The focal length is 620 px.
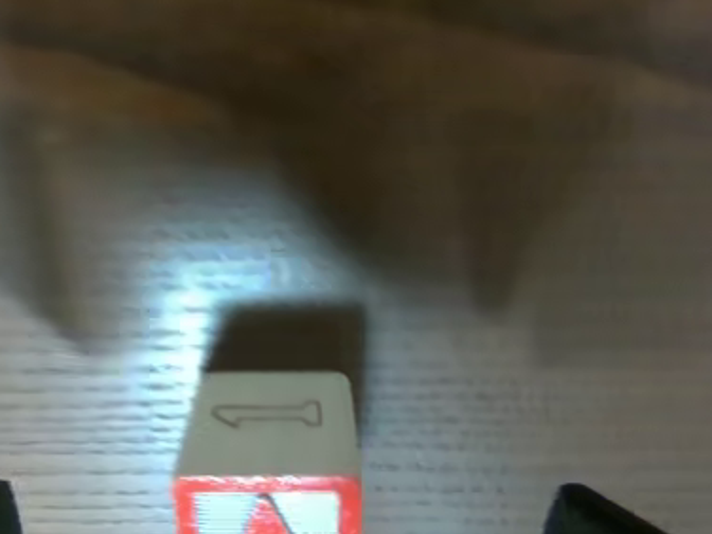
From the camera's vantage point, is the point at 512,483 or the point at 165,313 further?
the point at 512,483

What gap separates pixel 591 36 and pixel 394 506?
0.097 meters

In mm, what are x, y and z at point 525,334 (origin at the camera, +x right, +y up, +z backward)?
(31, -13, -120)

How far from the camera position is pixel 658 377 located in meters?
0.126

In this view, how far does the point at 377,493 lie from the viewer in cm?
13.2

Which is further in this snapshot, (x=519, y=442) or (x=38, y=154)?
(x=519, y=442)

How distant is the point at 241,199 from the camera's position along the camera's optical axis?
0.105 metres

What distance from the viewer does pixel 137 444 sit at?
0.400 feet

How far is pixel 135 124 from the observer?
0.099 meters

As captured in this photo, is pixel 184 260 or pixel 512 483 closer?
pixel 184 260

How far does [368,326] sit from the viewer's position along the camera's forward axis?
4.58 inches

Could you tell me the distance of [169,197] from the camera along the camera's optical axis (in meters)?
0.104

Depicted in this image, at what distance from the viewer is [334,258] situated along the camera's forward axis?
111 mm

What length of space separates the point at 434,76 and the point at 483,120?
0.036ft

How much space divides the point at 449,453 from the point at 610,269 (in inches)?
1.88

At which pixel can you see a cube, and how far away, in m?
(266, 504), 0.090 m

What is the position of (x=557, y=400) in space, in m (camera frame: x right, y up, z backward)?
(0.039, -0.027, -0.126)

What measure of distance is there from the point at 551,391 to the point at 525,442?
0.042 ft
